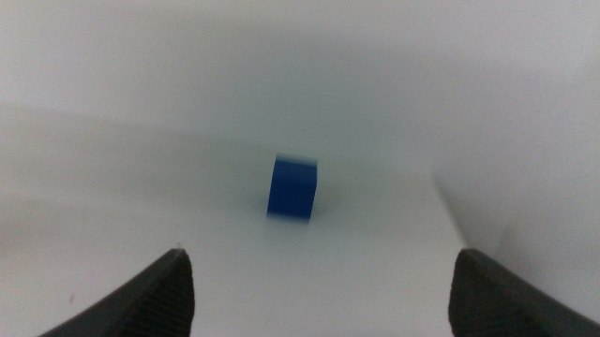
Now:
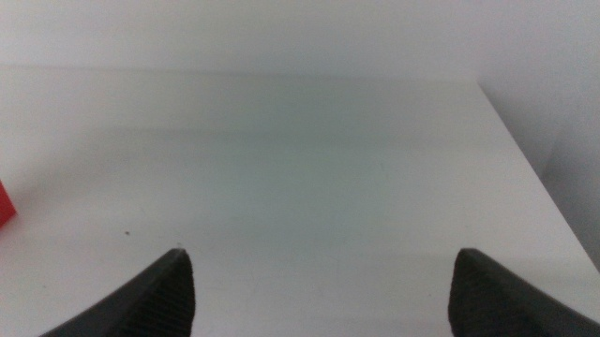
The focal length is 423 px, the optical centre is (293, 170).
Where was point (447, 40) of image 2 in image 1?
[408, 134]
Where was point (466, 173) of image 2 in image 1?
[416, 262]
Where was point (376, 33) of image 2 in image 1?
[345, 119]
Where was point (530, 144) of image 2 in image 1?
[476, 238]
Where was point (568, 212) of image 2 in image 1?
hidden
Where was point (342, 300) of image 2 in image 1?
out of view
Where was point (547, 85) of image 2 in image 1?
[493, 186]
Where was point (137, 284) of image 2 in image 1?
on the gripper
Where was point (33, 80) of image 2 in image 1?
out of view
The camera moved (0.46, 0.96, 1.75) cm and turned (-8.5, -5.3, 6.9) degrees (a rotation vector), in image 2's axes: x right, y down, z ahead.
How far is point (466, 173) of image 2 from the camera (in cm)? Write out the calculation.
Same point in image 1: (416, 262)
Lens distortion: small
With the camera's turn undone = (416, 262) rotated by (8.5, 5.3, -6.9) degrees = (464, 182)
Shift in y = 182 − 173 = 9 px, too small to triangulate
Estimated depth ≈ 42.5 cm
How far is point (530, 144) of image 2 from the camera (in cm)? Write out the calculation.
Same point in image 1: (476, 238)
Lens distortion: small
With the camera's turn undone = (476, 238) rotated by (8.5, 5.3, -6.9) degrees = (526, 151)
Shift in y = 151 − 144 = 7 px, too small to triangulate
Estimated depth ≈ 66.8 cm
